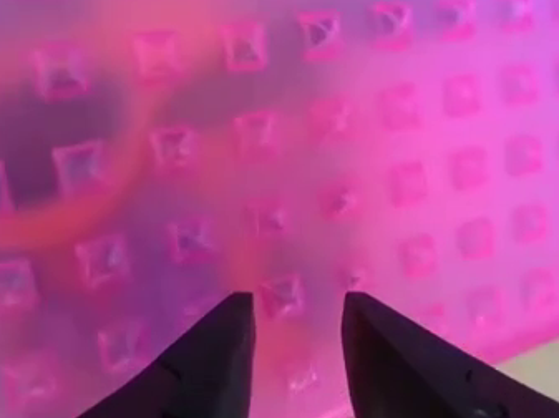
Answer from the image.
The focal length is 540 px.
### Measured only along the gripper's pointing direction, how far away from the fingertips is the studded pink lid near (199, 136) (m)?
0.020 metres from the fingertips.

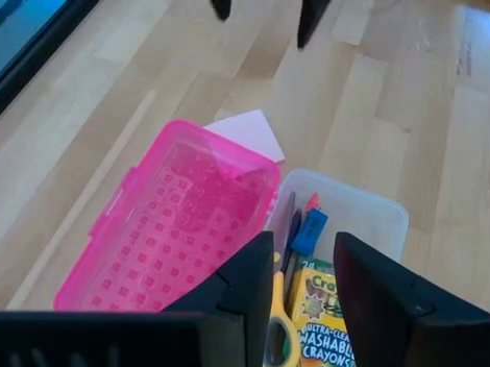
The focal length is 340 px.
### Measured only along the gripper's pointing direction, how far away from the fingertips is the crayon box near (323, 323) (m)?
0.134 metres from the fingertips.

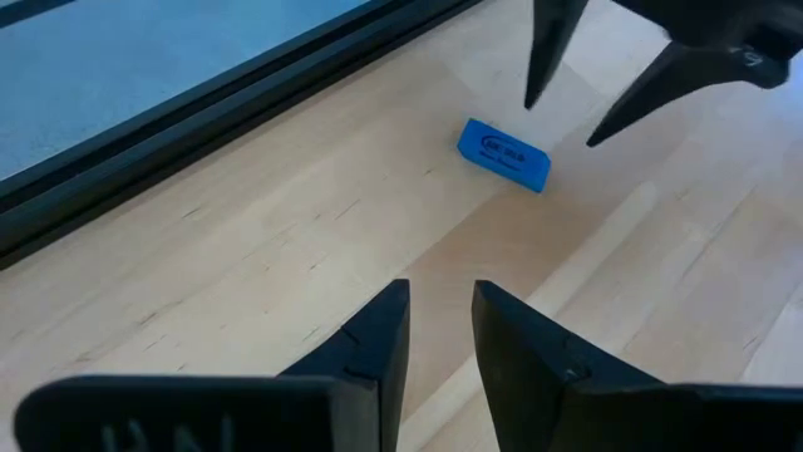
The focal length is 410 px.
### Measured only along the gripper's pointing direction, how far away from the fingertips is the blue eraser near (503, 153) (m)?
0.111 metres from the fingertips.

